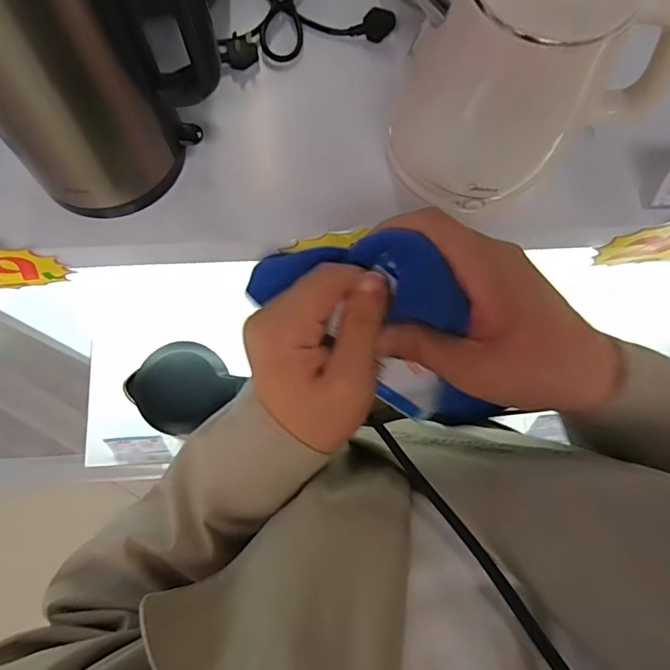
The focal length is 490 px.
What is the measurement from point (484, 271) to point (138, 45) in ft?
1.147

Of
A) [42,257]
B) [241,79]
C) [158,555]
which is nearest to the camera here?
[158,555]

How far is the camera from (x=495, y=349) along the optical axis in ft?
0.783

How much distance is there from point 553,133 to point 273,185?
273 millimetres

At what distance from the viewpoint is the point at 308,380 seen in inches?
9.20

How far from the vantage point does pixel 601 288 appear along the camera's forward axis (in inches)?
51.31

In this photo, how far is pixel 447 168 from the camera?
484 mm

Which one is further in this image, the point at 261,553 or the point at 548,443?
the point at 548,443

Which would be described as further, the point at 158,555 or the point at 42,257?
the point at 42,257

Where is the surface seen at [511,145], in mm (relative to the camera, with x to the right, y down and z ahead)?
(155, -167, 442)

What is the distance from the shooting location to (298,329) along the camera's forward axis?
0.768 feet

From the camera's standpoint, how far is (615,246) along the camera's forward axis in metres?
0.570

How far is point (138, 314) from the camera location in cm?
92.5

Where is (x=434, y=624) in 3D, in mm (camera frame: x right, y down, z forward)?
(37, 108, 181)

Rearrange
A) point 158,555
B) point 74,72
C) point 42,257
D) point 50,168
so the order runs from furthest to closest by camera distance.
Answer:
point 42,257 > point 50,168 > point 74,72 > point 158,555

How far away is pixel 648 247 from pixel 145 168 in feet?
1.875

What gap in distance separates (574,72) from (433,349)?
29.0 centimetres

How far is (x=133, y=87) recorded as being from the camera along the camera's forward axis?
1.365ft

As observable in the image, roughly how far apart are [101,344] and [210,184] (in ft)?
1.664

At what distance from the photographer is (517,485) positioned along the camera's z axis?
0.772ft

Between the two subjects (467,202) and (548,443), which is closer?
(548,443)

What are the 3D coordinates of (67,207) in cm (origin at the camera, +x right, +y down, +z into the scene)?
(-27.9, -13.2, 50.0)

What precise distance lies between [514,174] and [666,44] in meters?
0.142
